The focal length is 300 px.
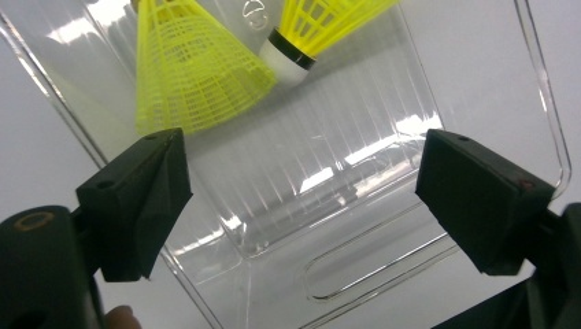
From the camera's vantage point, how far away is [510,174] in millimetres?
74

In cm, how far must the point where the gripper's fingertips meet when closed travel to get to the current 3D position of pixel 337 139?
8.2

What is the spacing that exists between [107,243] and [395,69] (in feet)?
0.561

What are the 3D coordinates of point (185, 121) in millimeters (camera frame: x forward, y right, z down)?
(162, -57, -24)

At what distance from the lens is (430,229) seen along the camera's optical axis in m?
0.209

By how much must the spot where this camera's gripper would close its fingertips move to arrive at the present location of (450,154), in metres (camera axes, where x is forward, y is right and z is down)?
(-0.015, 0.045, 0.001)

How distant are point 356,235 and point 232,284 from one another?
0.090 meters

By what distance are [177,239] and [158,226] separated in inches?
4.42

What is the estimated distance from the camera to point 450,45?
0.593 ft

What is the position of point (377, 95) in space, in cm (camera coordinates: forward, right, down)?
(18.2, 5.3, -4.3)

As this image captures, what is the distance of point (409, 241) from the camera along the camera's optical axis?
0.209m

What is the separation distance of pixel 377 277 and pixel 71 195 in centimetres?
20.3

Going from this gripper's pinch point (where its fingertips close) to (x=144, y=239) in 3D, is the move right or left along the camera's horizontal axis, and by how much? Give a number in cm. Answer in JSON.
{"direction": "left", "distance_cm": 4.2}

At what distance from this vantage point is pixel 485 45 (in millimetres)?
184

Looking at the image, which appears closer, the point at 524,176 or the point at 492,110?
the point at 524,176

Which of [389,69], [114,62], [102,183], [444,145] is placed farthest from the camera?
[389,69]

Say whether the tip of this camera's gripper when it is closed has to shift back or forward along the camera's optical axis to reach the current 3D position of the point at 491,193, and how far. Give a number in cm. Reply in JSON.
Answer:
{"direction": "back", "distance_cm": 3.1}

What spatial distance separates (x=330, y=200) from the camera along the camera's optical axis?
7.62 inches

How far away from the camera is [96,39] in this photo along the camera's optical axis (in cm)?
15.5

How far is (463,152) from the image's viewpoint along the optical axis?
0.284 ft

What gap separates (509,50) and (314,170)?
0.145m

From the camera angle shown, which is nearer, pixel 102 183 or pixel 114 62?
pixel 102 183

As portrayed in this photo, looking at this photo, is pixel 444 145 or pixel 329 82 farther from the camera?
pixel 329 82

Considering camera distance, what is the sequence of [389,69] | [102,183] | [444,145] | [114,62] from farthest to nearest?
[389,69], [114,62], [444,145], [102,183]

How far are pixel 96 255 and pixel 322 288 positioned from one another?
6.58 inches

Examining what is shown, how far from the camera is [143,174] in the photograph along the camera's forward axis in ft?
0.250

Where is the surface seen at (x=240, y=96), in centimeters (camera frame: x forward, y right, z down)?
(16.4, -2.8, -3.7)
